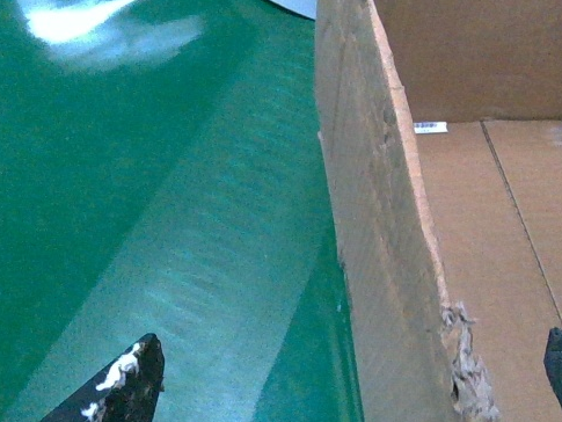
Q1. I'm wondering how far the surface at <553, 111> is from the surface at <16, 284>. [mm] Use a full sentence.
A1. The Euclidean distance from the surface at <16, 284> to the surface at <553, 111> measures 490 mm.

Q2. I'm wondering how far the surface at <169, 317> is from the surface at <431, 12>. [mm] Use a full sentence.
A2. The Euclidean distance from the surface at <431, 12> to the surface at <169, 317> measures 296 mm.

Q3. I'm wondering how far the surface at <496, 34> is from the surface at <118, 349>. [mm] Use a full sentence.
A3. The Euclidean distance from the surface at <118, 349> to the surface at <496, 34> measures 370 mm.

Q4. If I'm looking through this camera, how far away is the surface at <106, 142>, in mm? Use a full sentence.
A4. From the viewpoint of this photo, the surface at <106, 142> is 452 mm away.

Q5. How far into the scene is the surface at <169, 317>, counting from the camera, in mm? Use a full sentence.
A5. The surface at <169, 317> has a depth from the camera of 353 mm.

